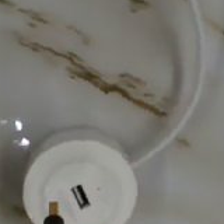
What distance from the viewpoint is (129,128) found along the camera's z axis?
0.337 meters

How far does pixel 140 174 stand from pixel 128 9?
3.59 inches

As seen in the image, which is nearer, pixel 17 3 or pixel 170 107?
pixel 17 3

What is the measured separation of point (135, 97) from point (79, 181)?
2.06 inches

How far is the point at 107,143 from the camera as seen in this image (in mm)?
330

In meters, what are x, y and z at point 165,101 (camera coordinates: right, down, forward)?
(0.028, -0.006, 0.334)

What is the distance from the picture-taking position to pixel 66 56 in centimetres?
31.8

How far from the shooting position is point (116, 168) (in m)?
0.327

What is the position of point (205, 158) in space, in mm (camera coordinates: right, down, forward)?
(50, 25, 348)

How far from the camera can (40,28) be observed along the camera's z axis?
31.2 centimetres

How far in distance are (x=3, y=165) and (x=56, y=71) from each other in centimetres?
5.9

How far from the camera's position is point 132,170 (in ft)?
1.084

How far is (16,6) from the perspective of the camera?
0.306 m

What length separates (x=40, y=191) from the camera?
32.2 cm

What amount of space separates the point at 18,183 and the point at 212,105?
111mm

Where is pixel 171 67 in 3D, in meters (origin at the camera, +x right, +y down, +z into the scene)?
(0.031, -0.023, 0.327)

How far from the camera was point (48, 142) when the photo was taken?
331 millimetres
